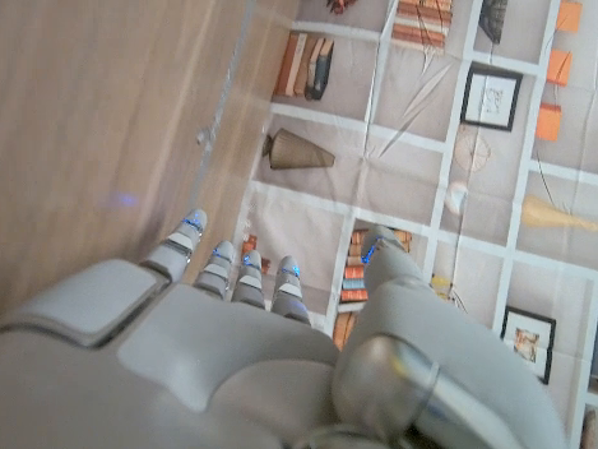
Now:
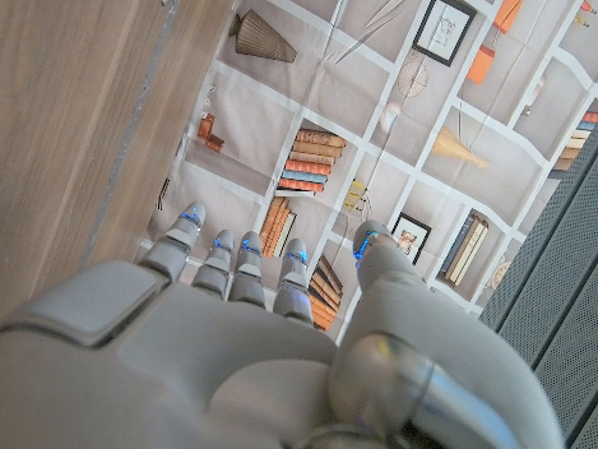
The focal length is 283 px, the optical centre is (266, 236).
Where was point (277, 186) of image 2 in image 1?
[339, 300]
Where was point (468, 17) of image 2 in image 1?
[515, 81]
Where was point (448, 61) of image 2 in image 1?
[507, 127]
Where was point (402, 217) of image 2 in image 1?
[510, 311]
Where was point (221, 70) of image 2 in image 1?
[258, 189]
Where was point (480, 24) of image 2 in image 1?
[531, 85]
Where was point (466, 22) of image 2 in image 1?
[514, 86]
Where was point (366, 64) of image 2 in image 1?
[413, 150]
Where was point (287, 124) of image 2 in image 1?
[338, 228]
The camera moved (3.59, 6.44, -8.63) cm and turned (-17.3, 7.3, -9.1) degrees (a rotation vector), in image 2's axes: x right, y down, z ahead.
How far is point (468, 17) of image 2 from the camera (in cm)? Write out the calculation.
In image 1: (515, 81)
Lens distortion: small, but non-square pixels can throw off triangulation
Depth ≈ 58.6 cm
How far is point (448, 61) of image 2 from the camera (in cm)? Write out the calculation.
In image 1: (507, 127)
Lens distortion: small, but non-square pixels can throw off triangulation
Depth ≈ 60.2 cm
